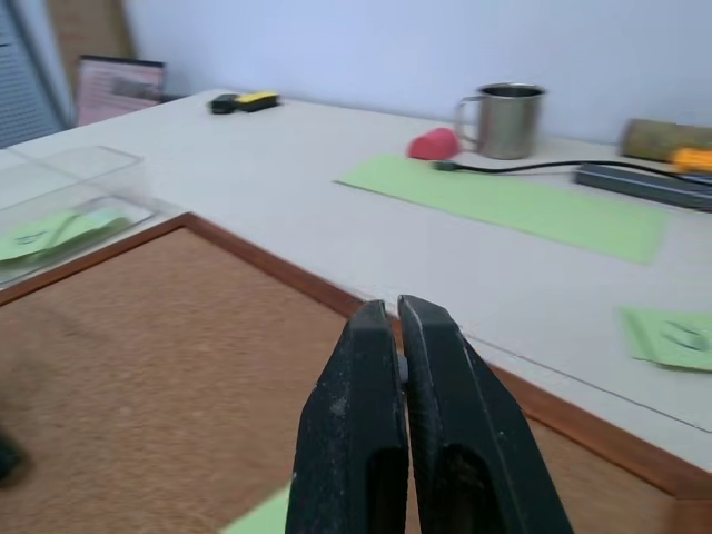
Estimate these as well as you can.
Q: What distance separates the metal mug @ (510, 121) from the camera?
a) 81.5cm
b) 49.2cm
c) 223.4cm
d) 134.9cm
A: b)
Q: What distance separates the spot at (231, 481) from the camera?
a) 5.1cm
b) 9.7cm
c) 18.2cm
d) 2.7cm
A: c)
Q: What distance separates the spot at (111, 267) from the camera?
a) 32.9cm
b) 17.3cm
A: a)
Q: What distance separates the spot at (124, 349) from the camera?
a) 25.0cm
b) 39.1cm
c) 95.8cm
d) 61.2cm
A: a)
Q: What distance separates the spot at (42, 59) from the camera?
a) 110.8cm
b) 41.6cm
c) 67.9cm
d) 180.9cm
A: a)
